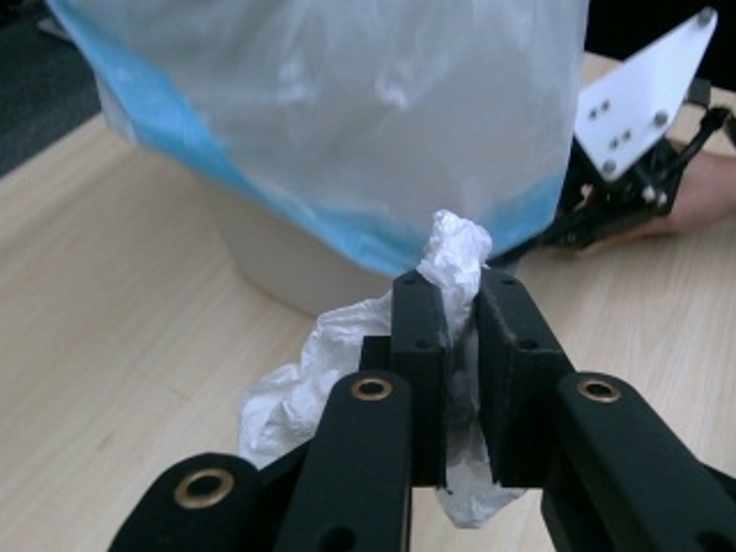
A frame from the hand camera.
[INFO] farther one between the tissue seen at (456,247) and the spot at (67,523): the spot at (67,523)
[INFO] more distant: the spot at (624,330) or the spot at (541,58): the spot at (624,330)
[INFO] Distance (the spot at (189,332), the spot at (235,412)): 71 millimetres
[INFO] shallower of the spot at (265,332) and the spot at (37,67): the spot at (265,332)
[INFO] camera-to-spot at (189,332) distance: 352 millimetres
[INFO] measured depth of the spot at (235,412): 316 millimetres
